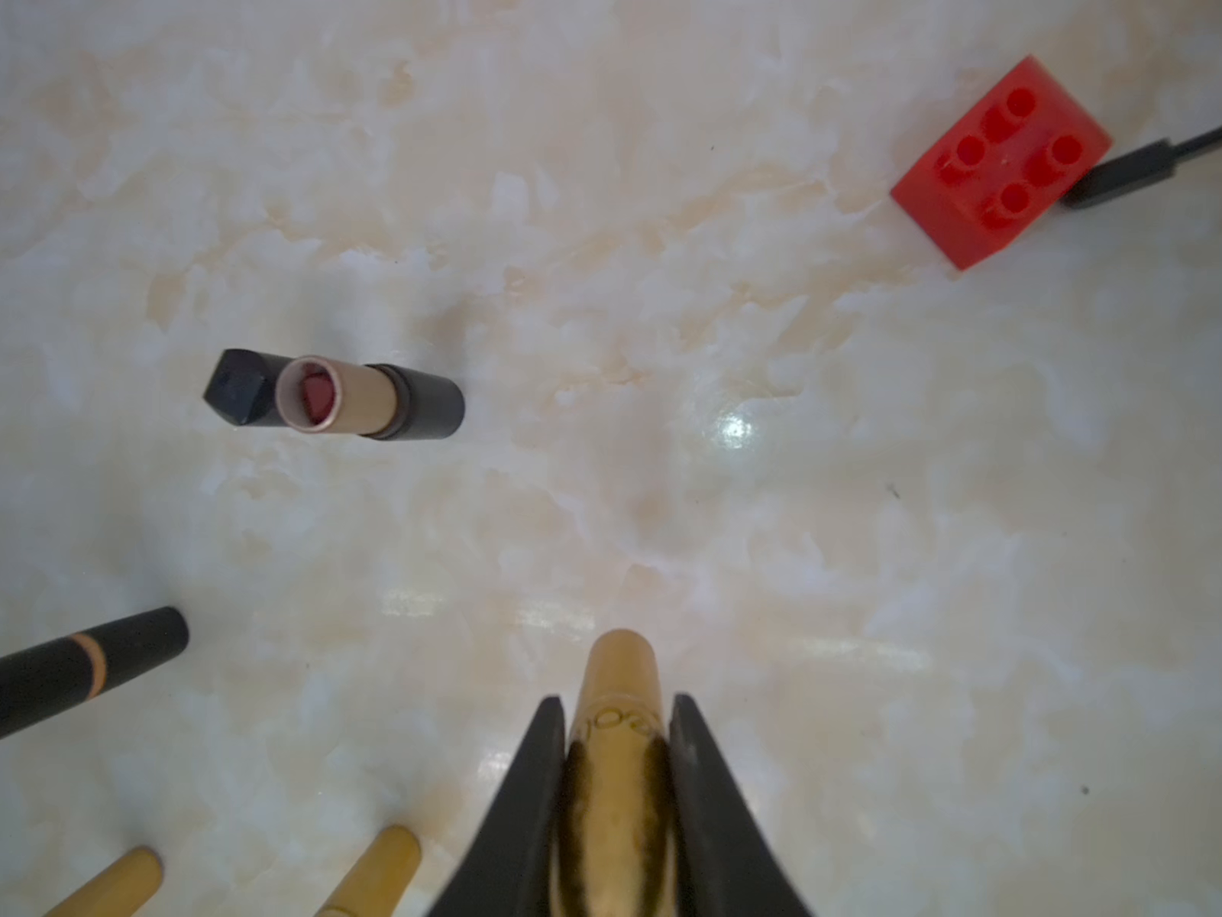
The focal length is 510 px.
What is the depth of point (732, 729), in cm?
15.7
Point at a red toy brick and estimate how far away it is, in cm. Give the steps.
Position in the image: (1026, 141)
Endpoints: (958, 122), (1043, 211)
Apparent span = √((1043 - 958)² + (211 - 122)²) = 123 px
Physical span ≈ 3.0 cm
Depth = focal length × physical span / apparent span = 510 × 3.0 / 123 = 12.4 cm
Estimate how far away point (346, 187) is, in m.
0.170
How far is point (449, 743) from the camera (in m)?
0.167
